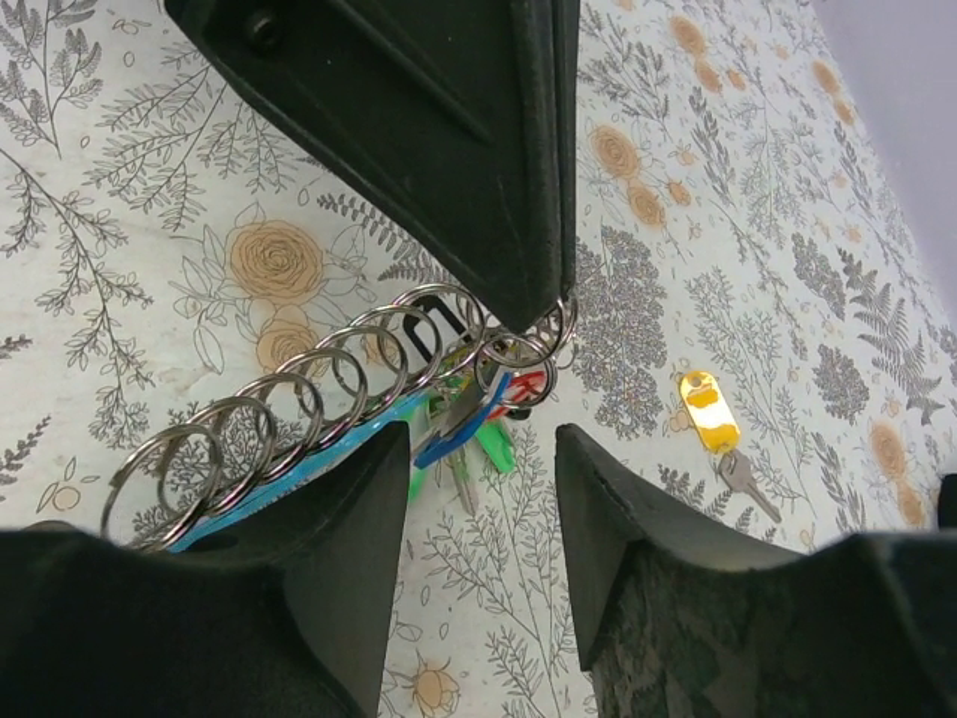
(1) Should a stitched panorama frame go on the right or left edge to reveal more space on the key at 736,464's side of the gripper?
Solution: right
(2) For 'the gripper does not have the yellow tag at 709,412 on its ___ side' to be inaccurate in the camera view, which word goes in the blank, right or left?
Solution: right
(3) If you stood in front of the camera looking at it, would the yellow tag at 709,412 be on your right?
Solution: no
